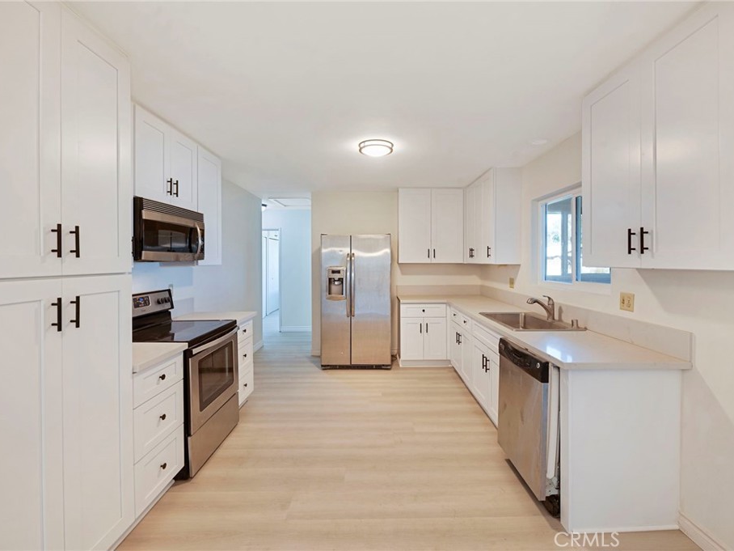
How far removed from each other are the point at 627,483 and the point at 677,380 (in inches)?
23.1

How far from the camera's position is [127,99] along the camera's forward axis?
5.62 ft

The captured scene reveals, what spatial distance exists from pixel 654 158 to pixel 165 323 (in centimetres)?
333

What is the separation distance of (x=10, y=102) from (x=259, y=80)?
1.08 m

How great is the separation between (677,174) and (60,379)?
103 inches

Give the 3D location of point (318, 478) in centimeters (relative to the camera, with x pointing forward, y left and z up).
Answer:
(224, 31, -131)

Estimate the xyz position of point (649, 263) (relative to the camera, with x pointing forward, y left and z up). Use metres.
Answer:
(1.60, -1.34, 0.06)

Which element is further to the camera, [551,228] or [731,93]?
[551,228]

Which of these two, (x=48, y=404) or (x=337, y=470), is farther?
(x=337, y=470)

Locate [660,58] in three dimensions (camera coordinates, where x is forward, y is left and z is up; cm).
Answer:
(150, -131, 96)

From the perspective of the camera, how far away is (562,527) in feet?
5.85

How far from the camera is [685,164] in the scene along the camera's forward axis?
1396 mm

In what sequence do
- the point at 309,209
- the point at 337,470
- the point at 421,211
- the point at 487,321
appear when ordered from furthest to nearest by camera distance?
the point at 309,209 → the point at 421,211 → the point at 487,321 → the point at 337,470

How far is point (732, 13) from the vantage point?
120cm

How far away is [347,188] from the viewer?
483 centimetres

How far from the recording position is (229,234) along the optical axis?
4.49 meters

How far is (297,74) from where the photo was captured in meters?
1.87

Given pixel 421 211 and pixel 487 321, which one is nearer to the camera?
pixel 487 321

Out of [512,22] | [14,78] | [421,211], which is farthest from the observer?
[421,211]

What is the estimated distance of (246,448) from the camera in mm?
2598

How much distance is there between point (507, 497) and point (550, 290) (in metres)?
1.82

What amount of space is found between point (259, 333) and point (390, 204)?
2882mm

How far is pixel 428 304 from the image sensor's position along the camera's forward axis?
4.44 m
